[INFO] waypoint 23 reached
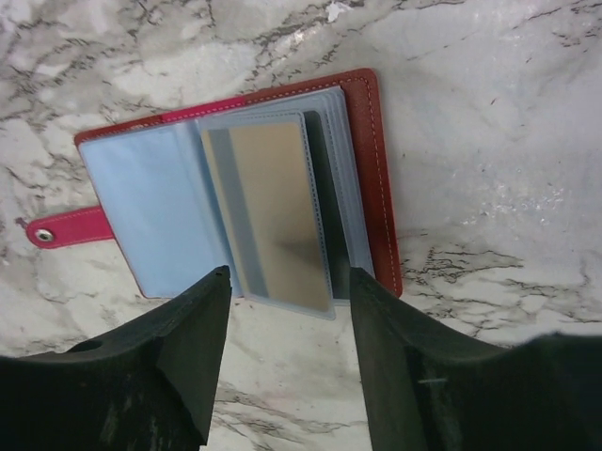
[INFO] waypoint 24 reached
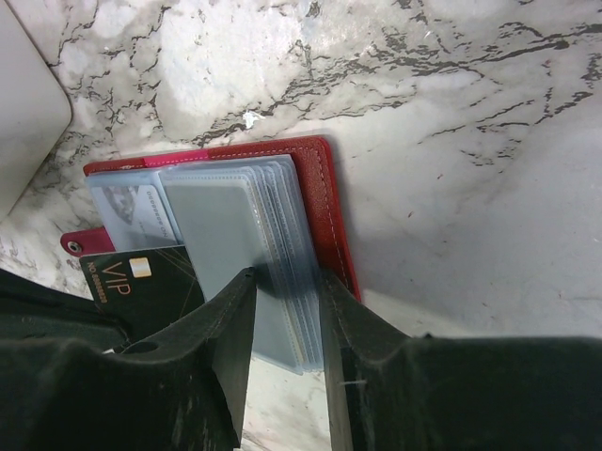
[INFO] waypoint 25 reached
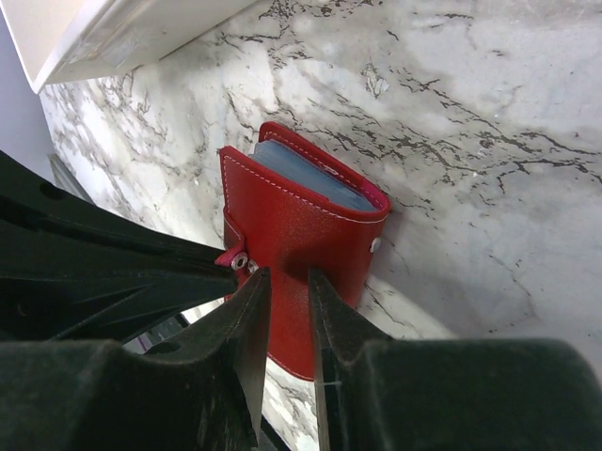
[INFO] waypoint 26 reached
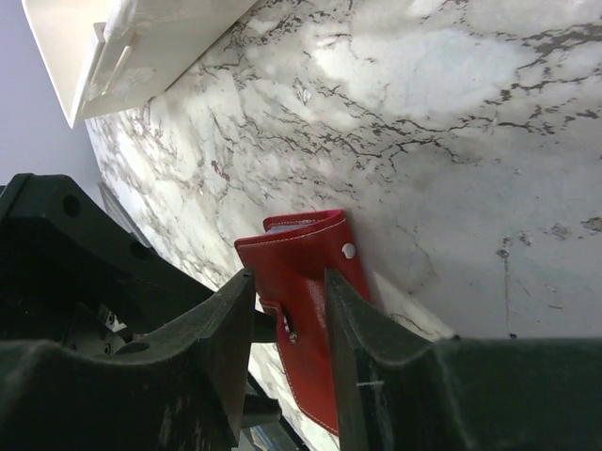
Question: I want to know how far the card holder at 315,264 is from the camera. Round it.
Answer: 6 inches.

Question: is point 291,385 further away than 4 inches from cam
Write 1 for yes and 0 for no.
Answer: 1

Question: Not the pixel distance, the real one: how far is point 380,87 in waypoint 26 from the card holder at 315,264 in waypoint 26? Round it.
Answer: I'd say 3 inches.

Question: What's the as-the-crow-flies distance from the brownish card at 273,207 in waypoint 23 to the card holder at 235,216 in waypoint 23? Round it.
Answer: It comes to 1 inch.

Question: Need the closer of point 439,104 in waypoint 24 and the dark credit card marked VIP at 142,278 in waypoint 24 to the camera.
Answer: It looks like point 439,104 in waypoint 24 is nearer.

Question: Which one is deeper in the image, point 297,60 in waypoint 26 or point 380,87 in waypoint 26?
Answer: That's point 297,60 in waypoint 26.

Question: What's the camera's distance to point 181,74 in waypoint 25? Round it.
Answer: The camera is 9 inches from point 181,74 in waypoint 25.

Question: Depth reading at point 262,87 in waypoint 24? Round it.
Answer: It's 5 inches away.

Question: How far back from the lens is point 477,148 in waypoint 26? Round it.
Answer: Somewhere near 4 inches.

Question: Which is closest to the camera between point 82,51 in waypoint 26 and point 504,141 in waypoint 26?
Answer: The closer one is point 504,141 in waypoint 26.

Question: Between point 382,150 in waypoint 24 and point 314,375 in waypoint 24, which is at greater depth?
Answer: Point 314,375 in waypoint 24 is deeper.

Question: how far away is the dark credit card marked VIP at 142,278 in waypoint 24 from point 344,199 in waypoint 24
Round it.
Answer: Just about 4 inches.

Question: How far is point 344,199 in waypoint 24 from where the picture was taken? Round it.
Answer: It's about 5 inches away.

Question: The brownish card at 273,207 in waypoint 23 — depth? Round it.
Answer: Approximately 6 inches.

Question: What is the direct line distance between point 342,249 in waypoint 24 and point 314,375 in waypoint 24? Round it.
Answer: The distance is about 4 inches.

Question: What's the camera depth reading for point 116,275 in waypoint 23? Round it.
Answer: The depth is 9 inches.

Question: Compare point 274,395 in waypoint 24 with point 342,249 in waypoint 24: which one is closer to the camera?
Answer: Point 342,249 in waypoint 24, by the look of it.

